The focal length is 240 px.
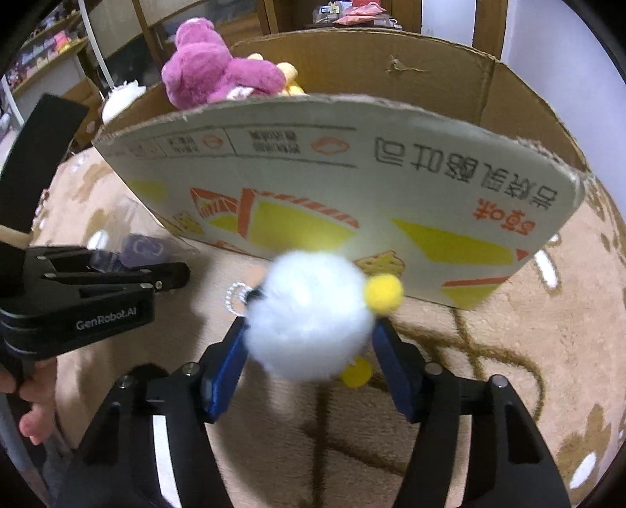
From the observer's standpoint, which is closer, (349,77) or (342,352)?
(342,352)

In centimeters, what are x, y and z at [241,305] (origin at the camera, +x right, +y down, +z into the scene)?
(-4.1, 2.7, 13.5)

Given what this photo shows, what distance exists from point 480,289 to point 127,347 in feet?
0.70

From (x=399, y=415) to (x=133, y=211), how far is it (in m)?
0.28

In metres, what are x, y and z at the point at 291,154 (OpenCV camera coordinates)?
(-0.006, -0.028, 0.060)

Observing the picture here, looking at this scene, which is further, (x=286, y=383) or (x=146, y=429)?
(x=286, y=383)

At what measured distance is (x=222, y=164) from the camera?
0.239 ft

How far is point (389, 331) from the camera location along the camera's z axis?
92 mm

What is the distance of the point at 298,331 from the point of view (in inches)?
3.34

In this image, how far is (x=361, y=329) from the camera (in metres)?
0.09

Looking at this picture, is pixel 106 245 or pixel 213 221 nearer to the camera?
pixel 213 221

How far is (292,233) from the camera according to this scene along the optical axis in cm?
10.1

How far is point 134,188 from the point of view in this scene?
0.11 meters

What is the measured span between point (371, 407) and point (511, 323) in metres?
0.09

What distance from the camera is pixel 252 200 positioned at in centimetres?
8.8

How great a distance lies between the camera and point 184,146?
6.8 centimetres
